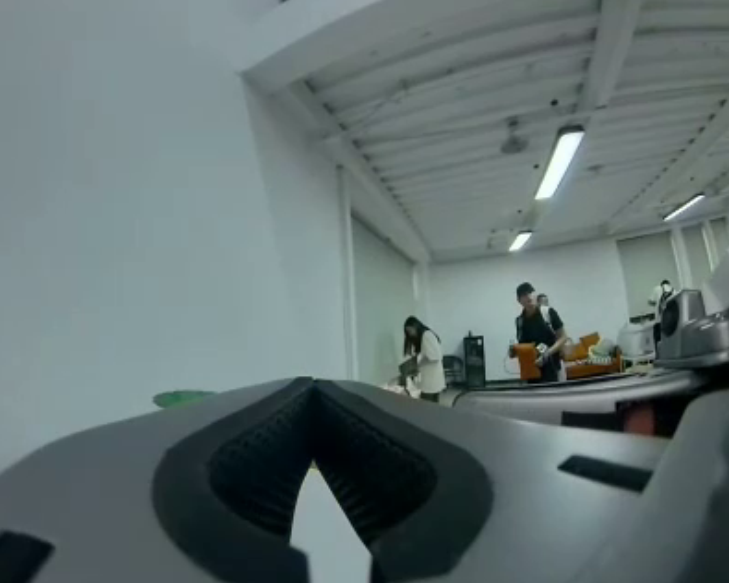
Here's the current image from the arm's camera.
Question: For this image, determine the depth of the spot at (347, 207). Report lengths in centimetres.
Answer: It's 212.2 centimetres away.

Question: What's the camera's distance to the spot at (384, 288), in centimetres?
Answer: It's roughly 364.0 centimetres from the lens.

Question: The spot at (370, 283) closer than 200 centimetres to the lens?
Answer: no

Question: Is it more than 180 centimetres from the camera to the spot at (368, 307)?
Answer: yes

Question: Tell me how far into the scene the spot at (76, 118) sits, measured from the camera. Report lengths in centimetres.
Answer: Estimated at 39.9 centimetres.

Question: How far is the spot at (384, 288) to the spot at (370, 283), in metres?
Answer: 0.549 metres

